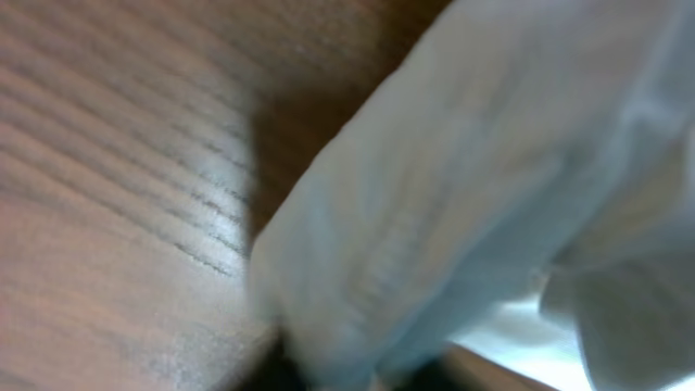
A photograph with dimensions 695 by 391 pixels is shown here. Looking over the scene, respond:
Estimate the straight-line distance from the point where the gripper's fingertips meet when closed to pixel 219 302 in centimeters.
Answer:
3.8

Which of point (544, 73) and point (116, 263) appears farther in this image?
point (116, 263)

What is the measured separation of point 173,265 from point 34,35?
0.062 meters

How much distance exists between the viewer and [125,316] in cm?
10.4

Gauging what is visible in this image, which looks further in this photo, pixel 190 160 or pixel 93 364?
pixel 93 364

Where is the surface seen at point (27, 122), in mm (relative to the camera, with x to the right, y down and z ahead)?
(-78, -18, 84)

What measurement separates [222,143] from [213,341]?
0.062m

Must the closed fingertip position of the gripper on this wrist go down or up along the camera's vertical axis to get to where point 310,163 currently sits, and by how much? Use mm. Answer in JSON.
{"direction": "up", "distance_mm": 42}

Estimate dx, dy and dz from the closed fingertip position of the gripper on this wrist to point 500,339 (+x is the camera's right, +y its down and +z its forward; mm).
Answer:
(42, 6, 2)

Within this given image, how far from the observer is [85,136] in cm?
8.5

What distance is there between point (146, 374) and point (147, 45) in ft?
0.326

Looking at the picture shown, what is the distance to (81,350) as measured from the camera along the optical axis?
108 mm

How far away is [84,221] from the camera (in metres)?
0.093

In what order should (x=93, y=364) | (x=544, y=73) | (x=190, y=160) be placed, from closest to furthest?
(x=544, y=73) → (x=190, y=160) → (x=93, y=364)

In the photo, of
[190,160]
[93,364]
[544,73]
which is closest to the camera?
[544,73]

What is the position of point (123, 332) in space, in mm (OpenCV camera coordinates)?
(-69, 42, 106)

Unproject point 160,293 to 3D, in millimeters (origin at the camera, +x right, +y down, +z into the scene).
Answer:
(-55, 28, 102)

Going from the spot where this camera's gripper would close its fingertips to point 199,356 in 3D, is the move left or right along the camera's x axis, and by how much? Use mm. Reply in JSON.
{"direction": "left", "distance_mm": 46}

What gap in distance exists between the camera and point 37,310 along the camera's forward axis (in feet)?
0.337

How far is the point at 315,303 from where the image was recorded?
0.073m

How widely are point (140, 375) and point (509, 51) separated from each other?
138mm

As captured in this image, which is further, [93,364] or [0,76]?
[93,364]

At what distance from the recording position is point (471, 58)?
0.068m

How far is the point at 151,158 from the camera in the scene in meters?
0.088

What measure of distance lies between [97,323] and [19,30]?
80 mm

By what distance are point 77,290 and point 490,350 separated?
12.0cm

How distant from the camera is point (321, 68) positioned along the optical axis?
0.266 feet
